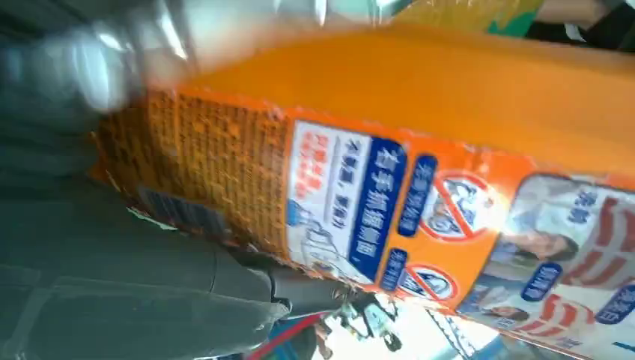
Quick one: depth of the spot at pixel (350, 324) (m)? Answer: The spot at pixel (350, 324) is at a depth of 3.66 m.
